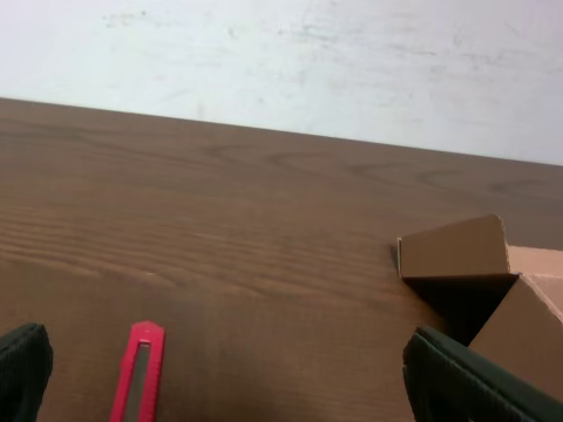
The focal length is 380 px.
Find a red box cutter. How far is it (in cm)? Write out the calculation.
Location: (136, 374)
Edges: (121, 370), (159, 375)
Size in pixels = sqrt((159 - 121)**2 + (375 - 370)**2) = 38 px
Real size ~ 2.5 cm
Distance = focal length * real size / size in pixels = 380 * 2.5 / 38 = 25.0 cm
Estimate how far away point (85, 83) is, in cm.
56.8
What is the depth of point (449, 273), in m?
0.278
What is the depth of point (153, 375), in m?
0.238
